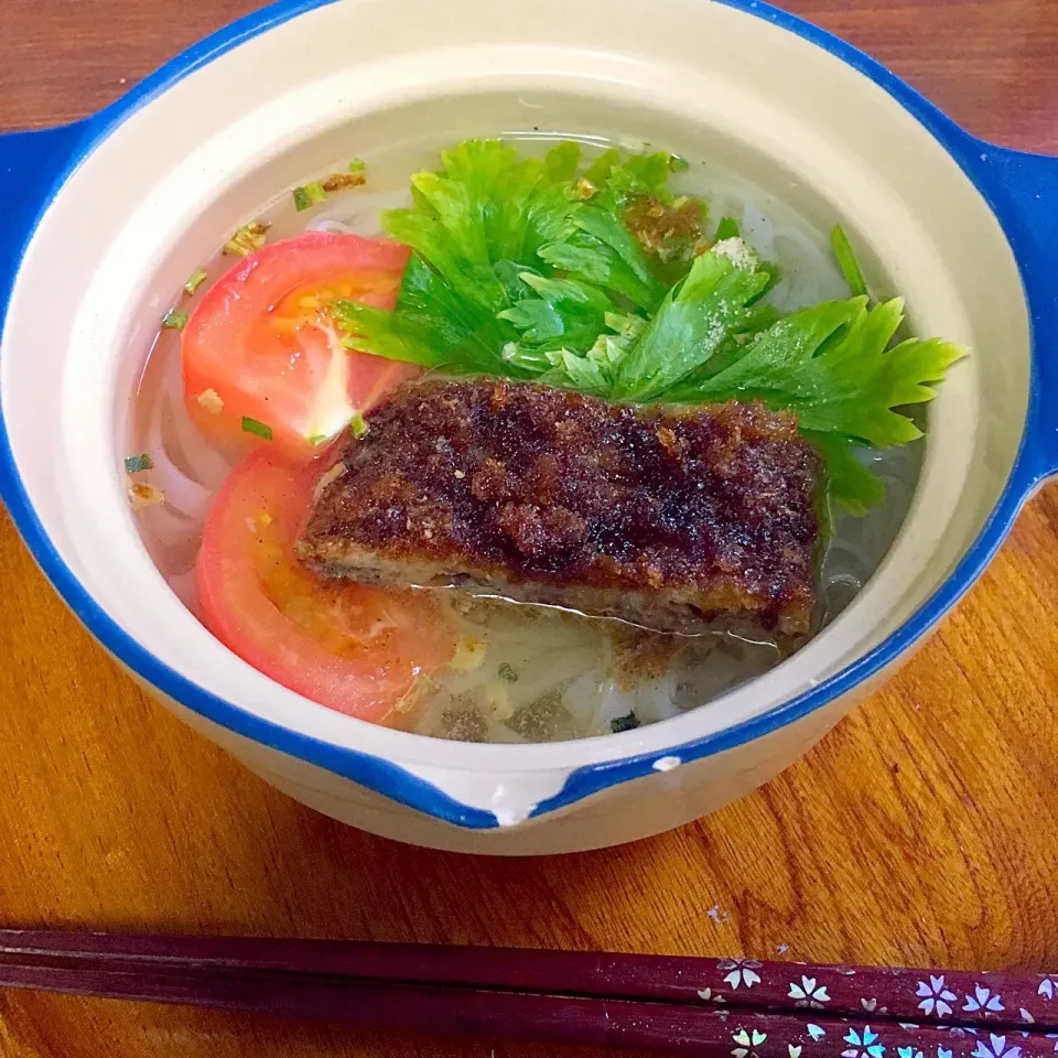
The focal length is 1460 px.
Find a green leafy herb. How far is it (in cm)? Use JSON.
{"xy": [636, 303], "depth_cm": 26.1}
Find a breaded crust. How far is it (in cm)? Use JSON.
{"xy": [580, 503], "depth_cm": 23.4}
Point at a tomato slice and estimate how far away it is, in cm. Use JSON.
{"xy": [305, 606], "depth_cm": 24.1}
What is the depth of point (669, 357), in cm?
25.1
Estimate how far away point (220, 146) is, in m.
0.26
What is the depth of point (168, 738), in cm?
24.2
